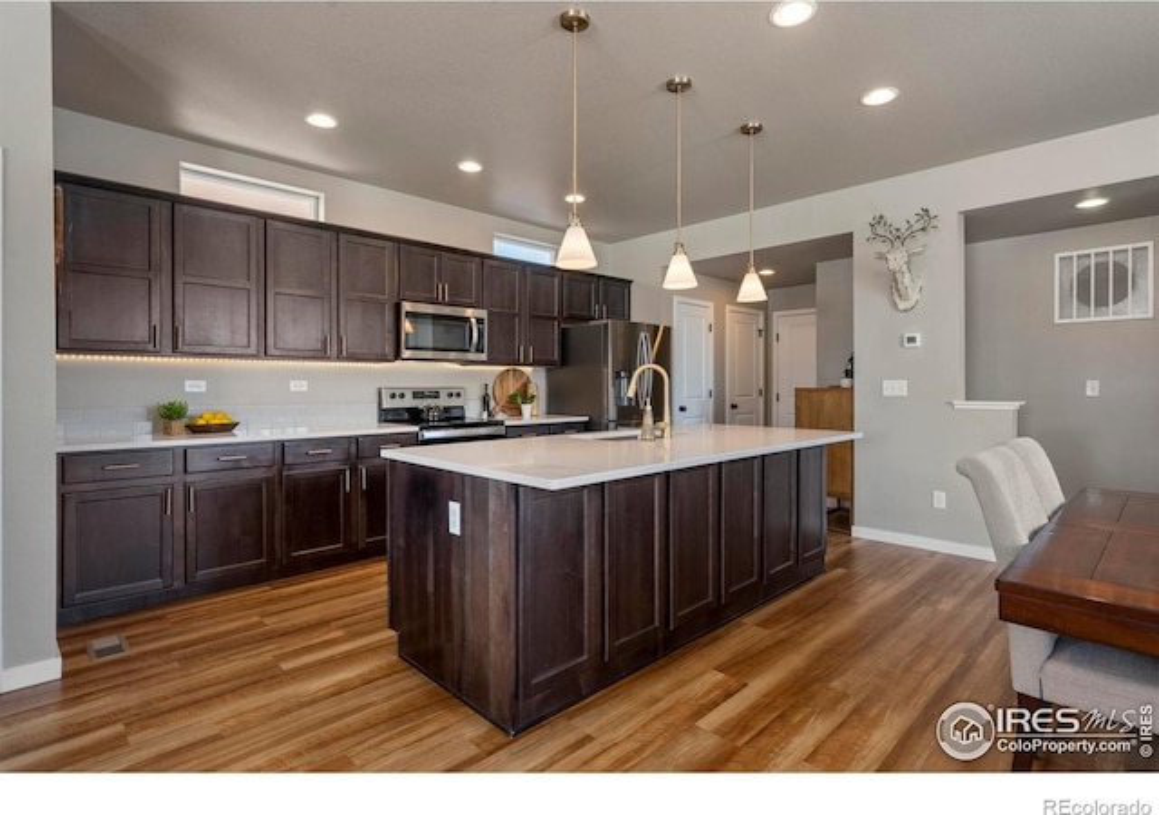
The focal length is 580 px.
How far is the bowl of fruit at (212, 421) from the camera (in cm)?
348.5
